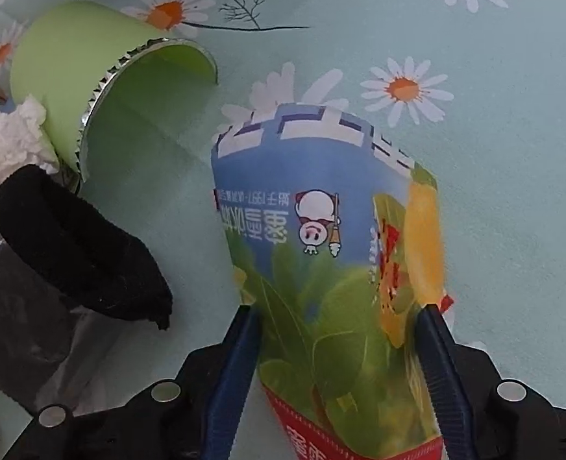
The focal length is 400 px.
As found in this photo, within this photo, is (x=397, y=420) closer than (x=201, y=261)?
Yes

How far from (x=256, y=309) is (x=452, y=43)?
0.14 metres

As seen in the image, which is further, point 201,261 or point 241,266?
point 201,261

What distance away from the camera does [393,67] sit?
15.8 cm

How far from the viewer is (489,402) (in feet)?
0.23

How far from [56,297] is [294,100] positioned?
4.63 inches

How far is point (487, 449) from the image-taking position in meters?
0.06

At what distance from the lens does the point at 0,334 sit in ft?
0.33

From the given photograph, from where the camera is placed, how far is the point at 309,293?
0.327 feet

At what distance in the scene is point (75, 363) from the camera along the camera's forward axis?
4.57 inches

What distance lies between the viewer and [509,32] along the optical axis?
0.509 ft

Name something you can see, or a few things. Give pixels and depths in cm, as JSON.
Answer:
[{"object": "printed drink cup", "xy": [334, 292], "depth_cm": 9.7}]

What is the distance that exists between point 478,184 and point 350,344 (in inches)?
3.49

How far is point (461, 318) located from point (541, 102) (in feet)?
0.34

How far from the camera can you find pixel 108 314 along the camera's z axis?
0.382ft

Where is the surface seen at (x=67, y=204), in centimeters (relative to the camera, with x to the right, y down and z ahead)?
(-7.4, -0.8, 12.2)

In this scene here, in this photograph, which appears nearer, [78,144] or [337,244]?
[337,244]

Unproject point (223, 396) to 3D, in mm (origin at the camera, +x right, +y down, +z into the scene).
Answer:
(-14, 37, 84)
